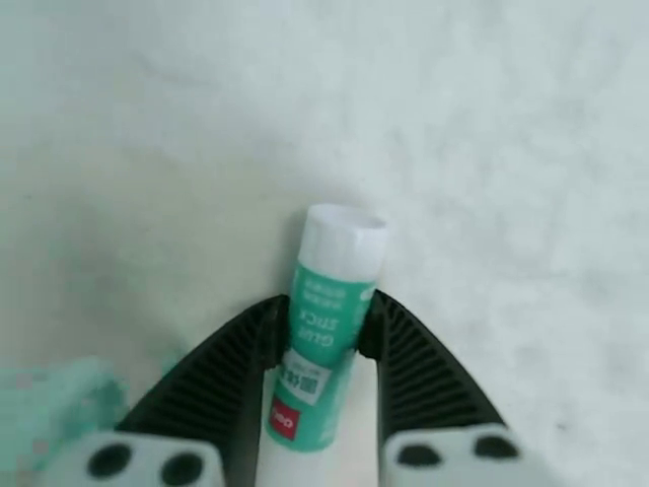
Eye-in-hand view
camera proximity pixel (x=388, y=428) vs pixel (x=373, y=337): pixel (x=388, y=428)
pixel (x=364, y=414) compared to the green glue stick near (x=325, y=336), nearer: green glue stick near (x=325, y=336)
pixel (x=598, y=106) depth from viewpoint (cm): 12.8
